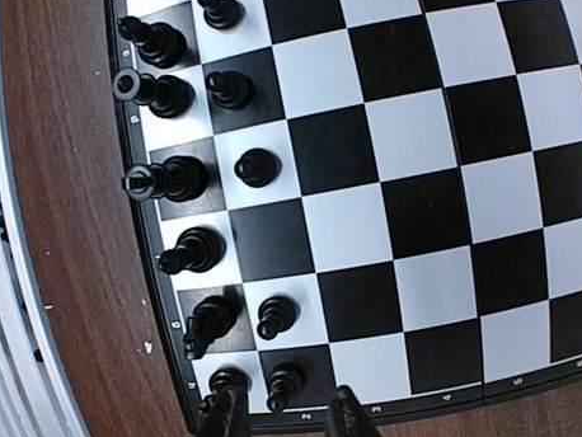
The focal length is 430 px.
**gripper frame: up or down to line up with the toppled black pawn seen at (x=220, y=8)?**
up

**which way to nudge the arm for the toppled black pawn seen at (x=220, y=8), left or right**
left

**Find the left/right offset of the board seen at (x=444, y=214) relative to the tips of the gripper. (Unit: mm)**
62 millimeters to the right

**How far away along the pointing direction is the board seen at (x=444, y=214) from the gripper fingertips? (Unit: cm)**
7.8 centimeters

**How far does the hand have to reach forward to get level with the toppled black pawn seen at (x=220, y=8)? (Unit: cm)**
11.6 centimeters

